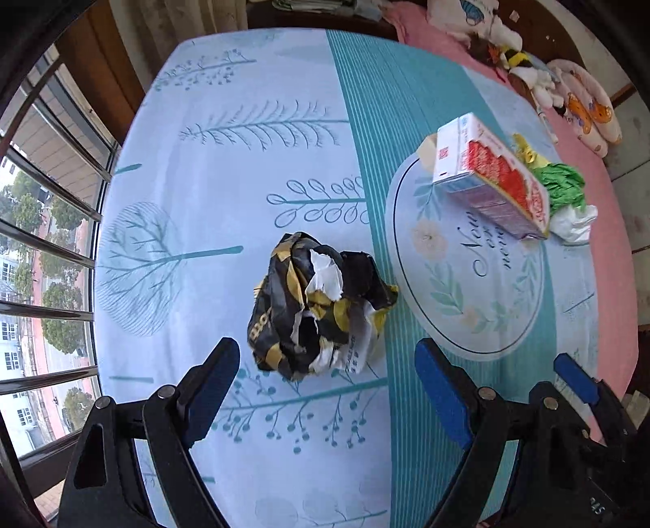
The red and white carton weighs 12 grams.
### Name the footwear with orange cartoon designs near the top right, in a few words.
A pair of slippers

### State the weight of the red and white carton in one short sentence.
The red and white carton weighs 12 grams.

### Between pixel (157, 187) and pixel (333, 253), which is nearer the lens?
pixel (333, 253)

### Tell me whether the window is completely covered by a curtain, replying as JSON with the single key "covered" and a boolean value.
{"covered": false}

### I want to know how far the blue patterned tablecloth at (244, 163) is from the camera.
0.168 meters

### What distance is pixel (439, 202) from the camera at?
0.187 meters

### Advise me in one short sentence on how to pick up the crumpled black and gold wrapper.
Pinch it gently from above with both sides of the gripper, since it is light and easily crushed.

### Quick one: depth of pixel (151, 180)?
0.154 meters

